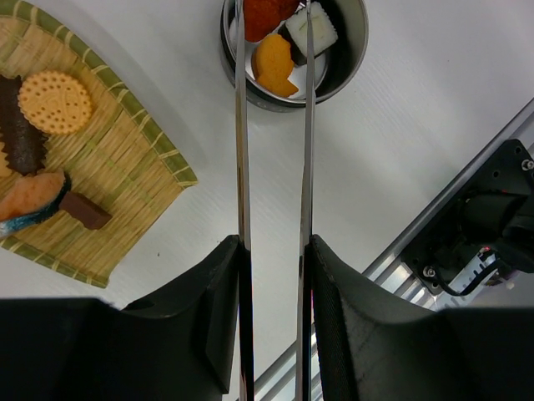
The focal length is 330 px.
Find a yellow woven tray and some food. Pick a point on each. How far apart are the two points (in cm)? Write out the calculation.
Yellow woven tray: pixel (121, 160), depth ≈ 27.8 cm
Food: pixel (54, 102), depth ≈ 24.9 cm
Gap in the image plane ≈ 5.7 cm
Depth gap = 27.8 - 24.9 = 2.9 cm
Straight-line distance = √(gap in the image plane² + depth gap²) = √(5.7² + 2.9²) = 6.4 cm
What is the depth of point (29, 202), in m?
0.257
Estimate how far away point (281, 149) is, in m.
0.327
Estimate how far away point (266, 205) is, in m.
0.330
